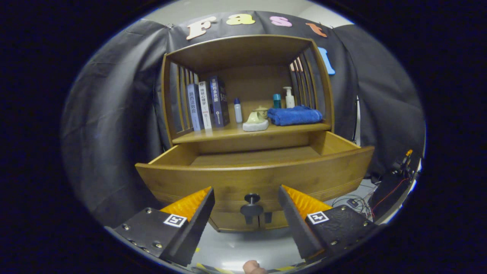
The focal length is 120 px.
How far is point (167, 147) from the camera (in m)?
0.738
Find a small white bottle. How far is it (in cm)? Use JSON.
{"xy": [290, 98], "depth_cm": 56.8}
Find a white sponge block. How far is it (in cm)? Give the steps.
Location: (251, 126)
Edge pixels: (242, 127), (268, 124)
Size in pixels = √((268 − 242)² + (127 − 124)²) = 26 px
True size ≈ 7.9 cm
Distance from the camera = focal length × true size / size in pixels = 120 × 7.9 / 26 = 36.5 cm
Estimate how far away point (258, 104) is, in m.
0.665
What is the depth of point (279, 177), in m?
0.159
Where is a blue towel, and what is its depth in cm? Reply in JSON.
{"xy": [299, 115], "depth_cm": 38.3}
